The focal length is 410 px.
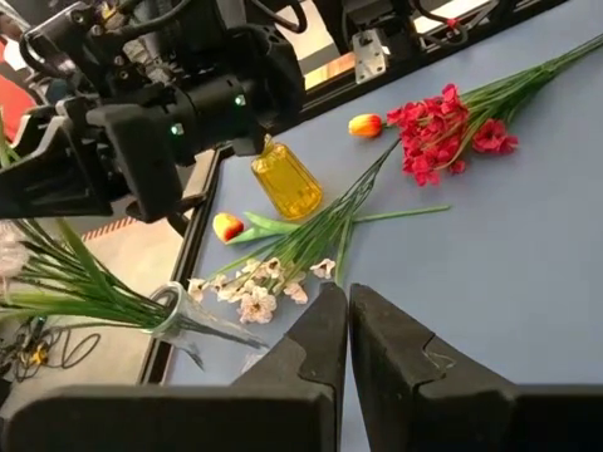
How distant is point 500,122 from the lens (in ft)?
1.388

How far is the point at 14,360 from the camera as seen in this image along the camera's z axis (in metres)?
2.410

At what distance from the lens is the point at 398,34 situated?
2.002ft

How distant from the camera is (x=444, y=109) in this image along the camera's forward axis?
0.421 meters

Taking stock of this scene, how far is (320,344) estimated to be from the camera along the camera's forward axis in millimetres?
71

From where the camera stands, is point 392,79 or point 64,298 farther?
point 392,79

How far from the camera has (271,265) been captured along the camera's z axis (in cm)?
45.3

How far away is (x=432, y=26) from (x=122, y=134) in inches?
23.72

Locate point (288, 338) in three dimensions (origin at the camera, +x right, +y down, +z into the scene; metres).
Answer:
(-0.002, 0.020, 0.074)

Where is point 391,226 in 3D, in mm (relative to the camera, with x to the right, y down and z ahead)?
(99, 1, 445)

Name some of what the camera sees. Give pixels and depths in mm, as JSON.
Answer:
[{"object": "yellow vase", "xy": [285, 180], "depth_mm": 502}]

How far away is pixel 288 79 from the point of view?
329mm

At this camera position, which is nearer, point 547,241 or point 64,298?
point 64,298

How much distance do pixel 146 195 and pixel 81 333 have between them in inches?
96.40

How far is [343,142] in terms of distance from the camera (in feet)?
1.952

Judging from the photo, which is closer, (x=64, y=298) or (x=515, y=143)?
(x=64, y=298)

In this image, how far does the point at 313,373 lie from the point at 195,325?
29.5 cm

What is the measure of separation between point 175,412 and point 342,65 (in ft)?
2.542
